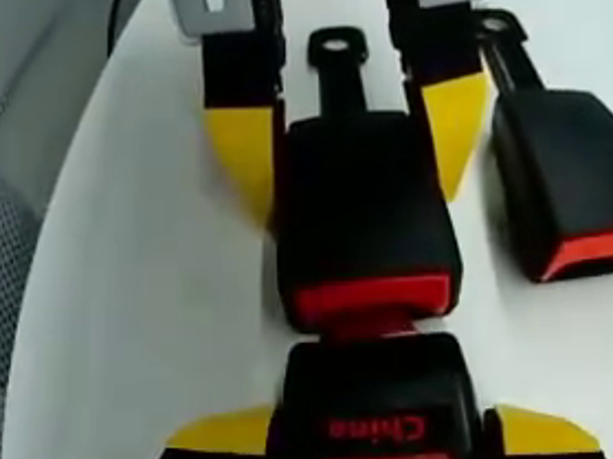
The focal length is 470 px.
which farther point x=603, y=400 vs point x=484, y=200 - Point x=484, y=200.
d(point x=7, y=442, point x=484, y=200) - 0.208m.
nearer to lens (point x=561, y=433 / point x=7, y=442) - Point x=561, y=433.
3D distance between point x=561, y=433 and point x=49, y=365 - 0.168m.
farthest of point x=332, y=27 and point x=49, y=365 - Point x=332, y=27.
point x=565, y=363 z-depth - 0.132m.
